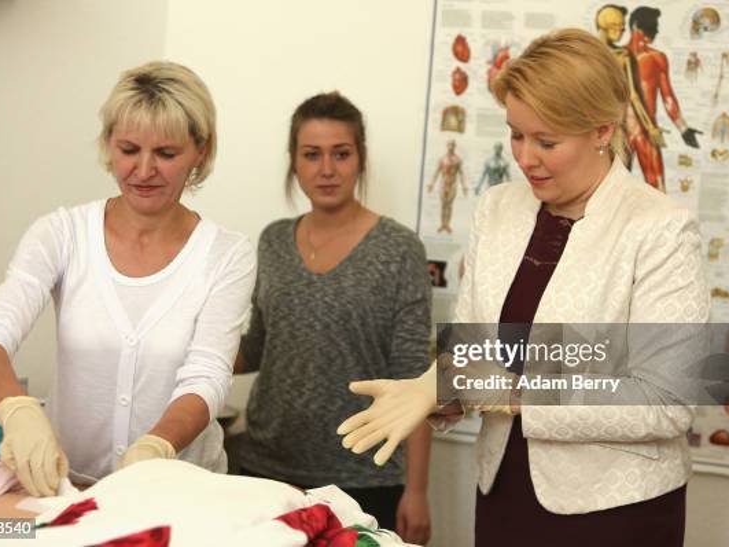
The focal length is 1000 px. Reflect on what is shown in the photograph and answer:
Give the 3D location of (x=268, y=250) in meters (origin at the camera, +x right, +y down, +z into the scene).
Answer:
(-0.21, -0.05, 2.20)

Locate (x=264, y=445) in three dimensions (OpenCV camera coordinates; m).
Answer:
(-0.21, 0.37, 2.13)

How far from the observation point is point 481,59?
2.55m

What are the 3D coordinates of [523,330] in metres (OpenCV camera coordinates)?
(0.25, 0.09, 1.57)

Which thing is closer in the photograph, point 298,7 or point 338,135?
point 338,135

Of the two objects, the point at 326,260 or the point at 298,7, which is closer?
the point at 326,260

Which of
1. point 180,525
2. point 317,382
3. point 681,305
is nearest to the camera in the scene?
point 180,525

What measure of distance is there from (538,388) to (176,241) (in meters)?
0.63

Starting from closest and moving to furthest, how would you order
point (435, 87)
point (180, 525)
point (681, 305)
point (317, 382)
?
point (180, 525), point (681, 305), point (317, 382), point (435, 87)

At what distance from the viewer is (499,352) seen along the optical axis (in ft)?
5.19

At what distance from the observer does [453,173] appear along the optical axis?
258 cm

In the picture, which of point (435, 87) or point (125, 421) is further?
point (435, 87)

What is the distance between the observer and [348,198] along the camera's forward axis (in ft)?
7.04

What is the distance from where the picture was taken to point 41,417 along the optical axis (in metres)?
1.38

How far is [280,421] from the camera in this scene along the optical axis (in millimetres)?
2117

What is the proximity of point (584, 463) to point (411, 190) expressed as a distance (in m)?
1.23

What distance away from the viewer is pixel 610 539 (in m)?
1.51

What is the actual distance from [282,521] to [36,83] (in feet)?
5.07

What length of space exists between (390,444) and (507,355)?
28 centimetres

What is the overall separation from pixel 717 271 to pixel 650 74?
508 mm

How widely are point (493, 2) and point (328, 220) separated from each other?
0.80 m

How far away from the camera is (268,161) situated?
2745 mm

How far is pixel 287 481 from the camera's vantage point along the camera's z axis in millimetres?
2097
